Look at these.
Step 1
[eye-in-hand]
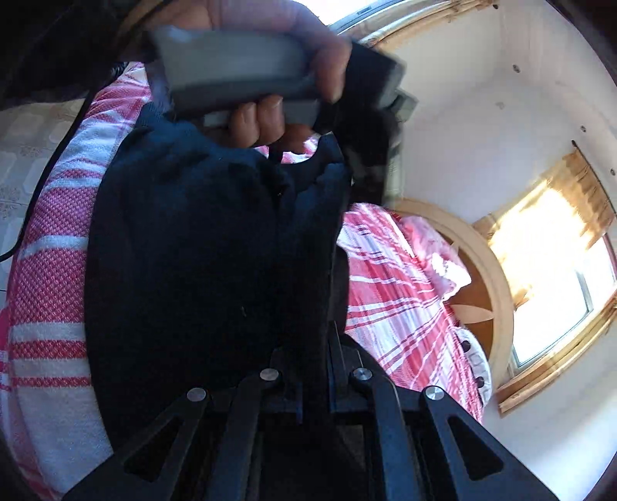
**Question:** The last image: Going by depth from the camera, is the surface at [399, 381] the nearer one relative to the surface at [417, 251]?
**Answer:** yes

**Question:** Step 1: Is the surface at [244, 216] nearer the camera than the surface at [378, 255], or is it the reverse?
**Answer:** the surface at [244, 216]

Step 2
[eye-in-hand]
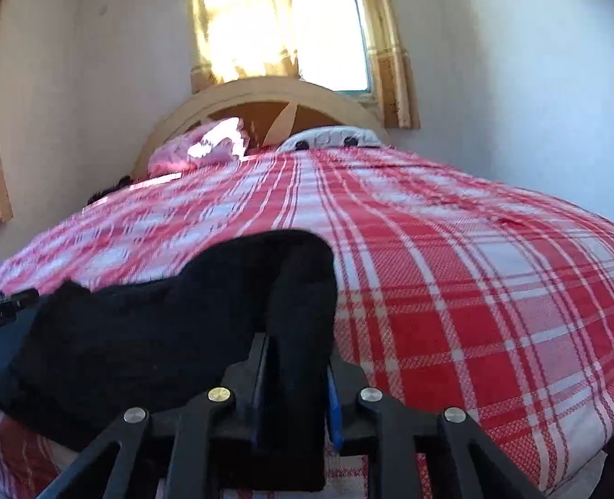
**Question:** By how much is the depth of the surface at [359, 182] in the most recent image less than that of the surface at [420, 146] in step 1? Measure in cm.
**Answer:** 112.5 centimetres

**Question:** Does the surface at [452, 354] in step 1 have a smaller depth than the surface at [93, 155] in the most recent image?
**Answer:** yes

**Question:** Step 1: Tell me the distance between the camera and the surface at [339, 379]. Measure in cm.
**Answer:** 7.5 centimetres

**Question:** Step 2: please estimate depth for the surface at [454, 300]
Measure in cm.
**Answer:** 17.1 centimetres

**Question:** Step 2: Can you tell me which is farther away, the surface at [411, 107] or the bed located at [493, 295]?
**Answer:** the surface at [411, 107]

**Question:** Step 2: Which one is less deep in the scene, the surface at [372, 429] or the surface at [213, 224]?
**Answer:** the surface at [372, 429]

